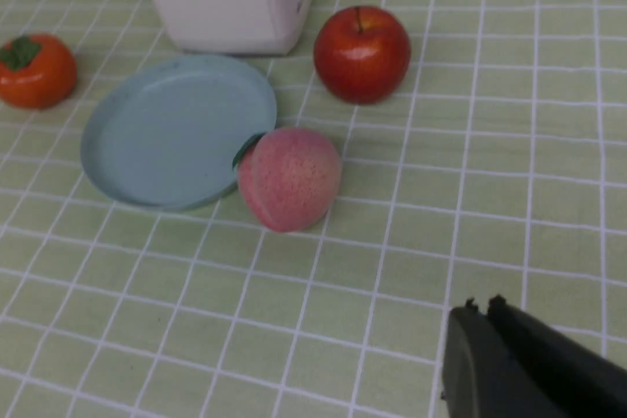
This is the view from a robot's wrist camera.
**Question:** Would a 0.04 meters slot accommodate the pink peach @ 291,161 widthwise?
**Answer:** no

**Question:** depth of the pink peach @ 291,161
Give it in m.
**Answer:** The camera is 0.36 meters from the pink peach @ 291,161.

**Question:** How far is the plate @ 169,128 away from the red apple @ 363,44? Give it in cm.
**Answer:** Just about 20 centimeters.

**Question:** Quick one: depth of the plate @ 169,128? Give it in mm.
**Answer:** The plate @ 169,128 sits about 499 millimeters away.

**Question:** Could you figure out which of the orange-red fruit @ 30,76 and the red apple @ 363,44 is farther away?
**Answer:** That's the orange-red fruit.

